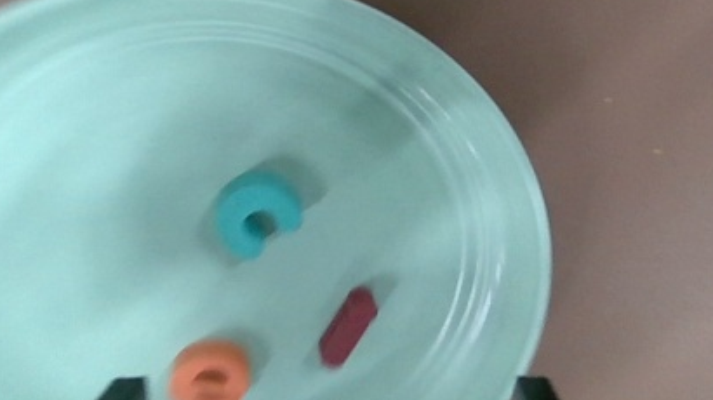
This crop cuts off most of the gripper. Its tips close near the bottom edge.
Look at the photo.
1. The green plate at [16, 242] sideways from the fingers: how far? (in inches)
left by 3.5 in
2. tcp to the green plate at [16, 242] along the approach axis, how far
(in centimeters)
2.4 cm
